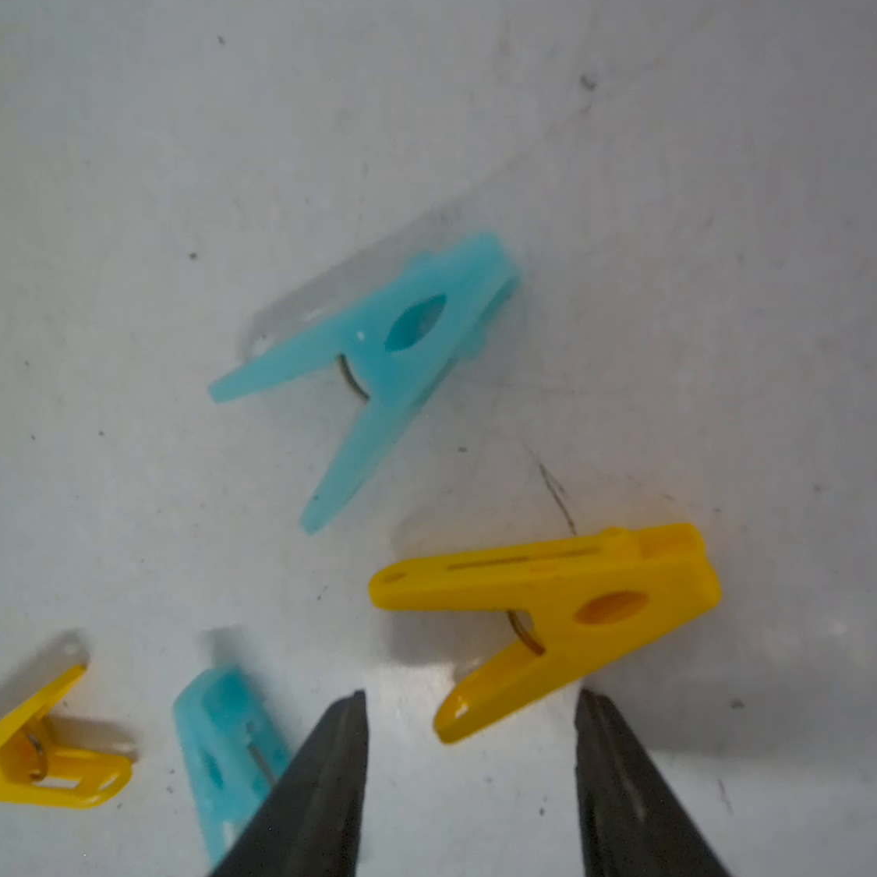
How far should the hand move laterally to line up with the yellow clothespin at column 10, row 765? Looks like 4.5 inches to the left.
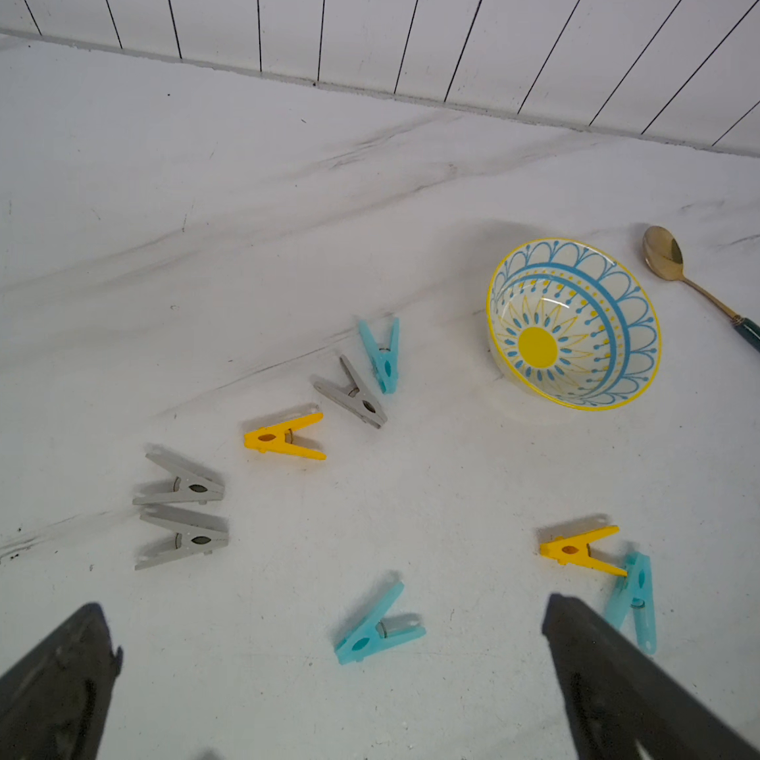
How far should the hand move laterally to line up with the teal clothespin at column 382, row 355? Looks like 1.9 inches to the right.
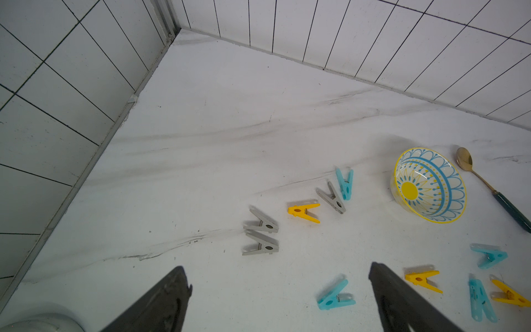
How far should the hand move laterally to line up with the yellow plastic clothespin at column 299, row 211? Looks like 1.7 inches to the right.
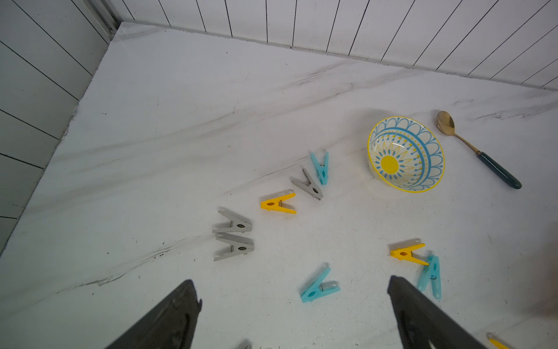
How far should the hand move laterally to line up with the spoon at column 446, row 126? Looks like 12.1 inches to the right.
